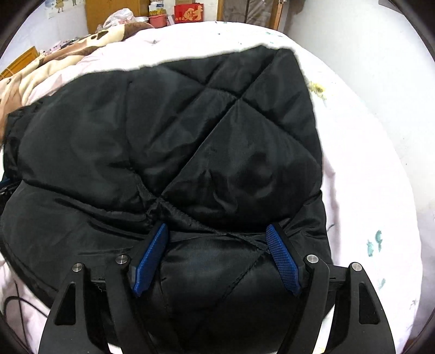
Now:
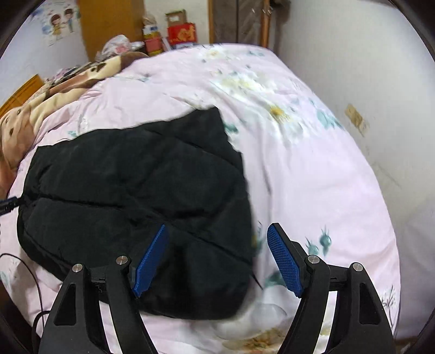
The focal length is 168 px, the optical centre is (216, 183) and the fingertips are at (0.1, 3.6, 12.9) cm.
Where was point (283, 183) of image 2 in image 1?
[339, 167]
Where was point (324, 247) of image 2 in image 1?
[378, 243]
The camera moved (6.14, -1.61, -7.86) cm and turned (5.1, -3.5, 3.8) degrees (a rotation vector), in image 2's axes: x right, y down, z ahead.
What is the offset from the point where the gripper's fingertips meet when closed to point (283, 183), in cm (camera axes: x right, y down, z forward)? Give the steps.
Match in image 1: (339, 167)
Lens distortion: too large to triangulate
Depth by eye ≈ 24.0 cm
Right of the camera ≈ 10.3 cm
Down from the camera ≈ 0.0 cm
Offset = (right, down, depth) - fingertips = (10.3, 0.0, 24.0) - (0.1, 3.6, 12.9) = (10.2, -3.6, 11.1) cm
Would the fingertips close on that exact spot? no
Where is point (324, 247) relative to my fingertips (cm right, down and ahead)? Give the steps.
Match in image 1: (378, 243)
Lens distortion: too large to triangulate
Depth by eye ≈ 17.9 cm
Right of the camera ≈ 14.6 cm
Down from the camera ≈ 8.5 cm
Offset = (right, down, depth) - fingertips = (14.6, 8.5, 17.9) - (0.1, 3.6, 12.9) = (14.5, 4.9, 5.0) cm
Would the fingertips close on that exact spot? no
